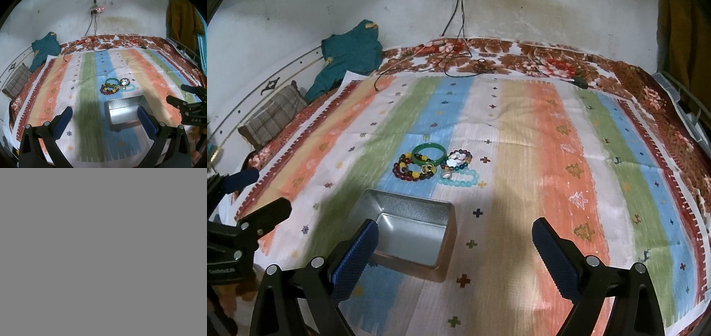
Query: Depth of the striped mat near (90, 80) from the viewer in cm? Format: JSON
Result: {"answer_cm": 44.0}
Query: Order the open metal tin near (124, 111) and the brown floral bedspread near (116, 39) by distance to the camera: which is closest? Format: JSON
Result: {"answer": "open metal tin"}
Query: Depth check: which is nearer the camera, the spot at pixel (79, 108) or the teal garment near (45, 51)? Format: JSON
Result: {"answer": "spot at pixel (79, 108)"}
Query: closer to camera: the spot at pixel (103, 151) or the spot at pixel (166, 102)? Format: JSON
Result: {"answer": "spot at pixel (103, 151)"}
